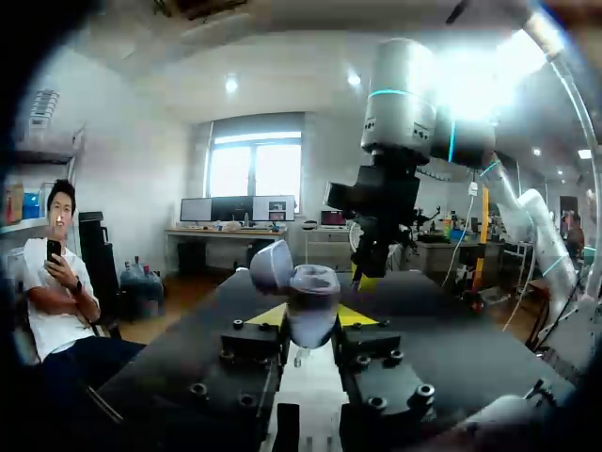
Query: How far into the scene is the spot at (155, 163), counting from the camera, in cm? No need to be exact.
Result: 198 cm
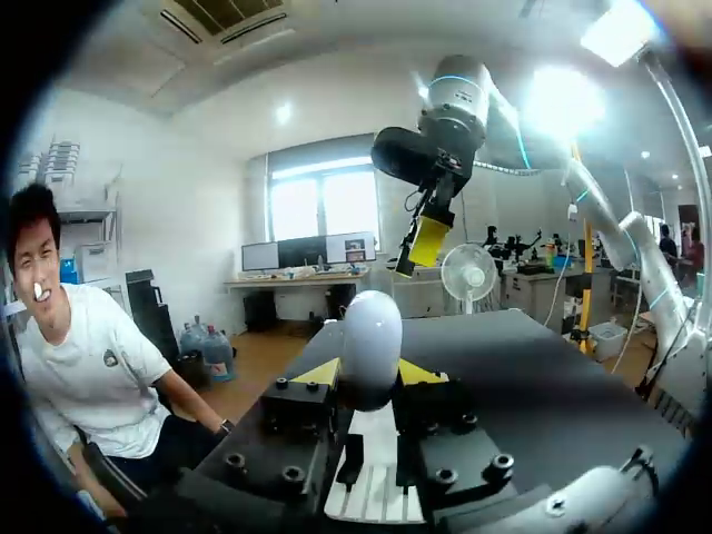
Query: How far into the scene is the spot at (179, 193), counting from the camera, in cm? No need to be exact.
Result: 181 cm
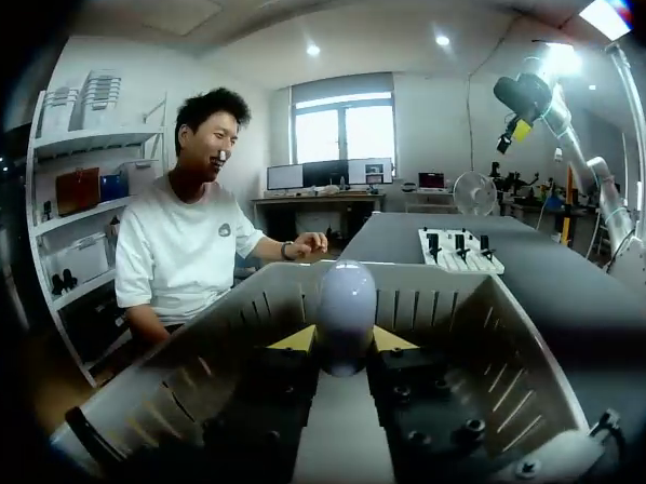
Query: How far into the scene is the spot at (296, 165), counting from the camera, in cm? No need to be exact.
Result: 305 cm
